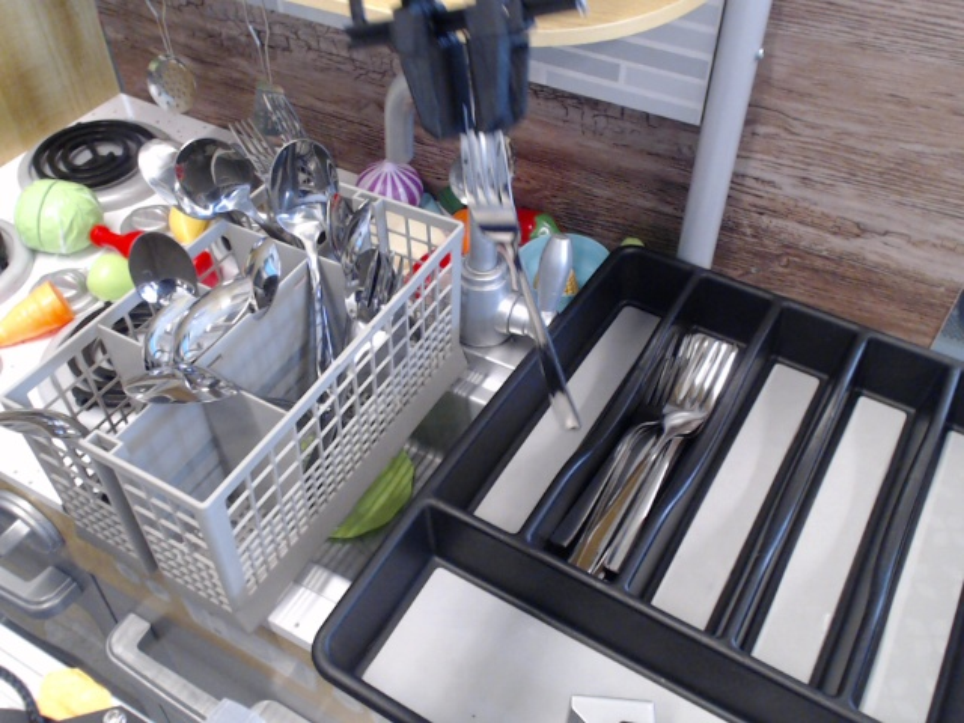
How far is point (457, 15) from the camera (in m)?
0.355
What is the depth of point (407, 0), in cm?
36.0
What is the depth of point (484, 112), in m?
0.355
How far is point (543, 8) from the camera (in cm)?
34.1
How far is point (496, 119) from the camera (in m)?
0.355
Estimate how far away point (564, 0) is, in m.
0.336
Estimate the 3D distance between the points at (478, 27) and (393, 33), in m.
0.043
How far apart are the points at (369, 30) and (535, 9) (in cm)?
7.2
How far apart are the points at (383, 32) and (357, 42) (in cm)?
1.3
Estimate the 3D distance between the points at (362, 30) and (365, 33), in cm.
0.2
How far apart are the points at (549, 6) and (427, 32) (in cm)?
4.9
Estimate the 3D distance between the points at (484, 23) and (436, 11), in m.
0.036
